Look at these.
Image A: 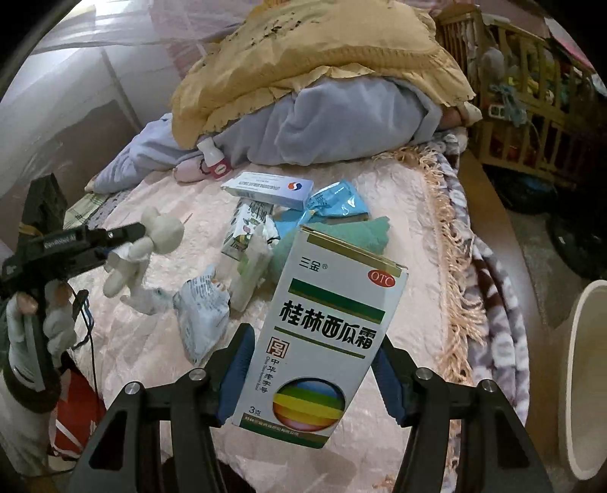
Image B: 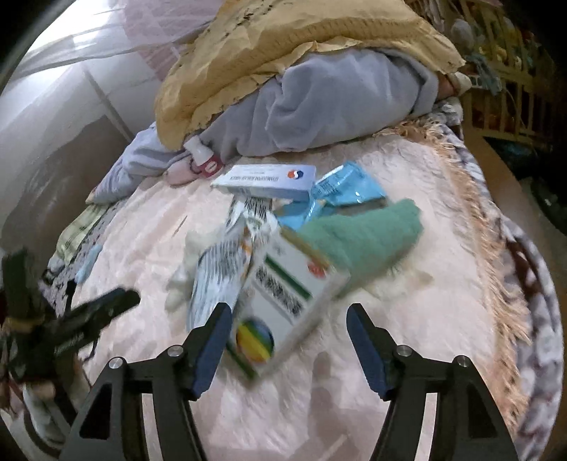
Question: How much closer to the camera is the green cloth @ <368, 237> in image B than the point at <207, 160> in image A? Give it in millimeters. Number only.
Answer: 326

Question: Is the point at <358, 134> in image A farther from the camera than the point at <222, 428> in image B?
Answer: Yes

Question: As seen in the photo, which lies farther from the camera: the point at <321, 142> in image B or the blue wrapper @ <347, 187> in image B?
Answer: point at <321, 142> in image B

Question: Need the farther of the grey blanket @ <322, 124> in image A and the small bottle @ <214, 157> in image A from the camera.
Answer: small bottle

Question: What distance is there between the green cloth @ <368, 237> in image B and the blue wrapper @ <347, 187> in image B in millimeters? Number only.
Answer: 83

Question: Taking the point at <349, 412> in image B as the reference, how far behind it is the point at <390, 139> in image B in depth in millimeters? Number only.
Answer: 139

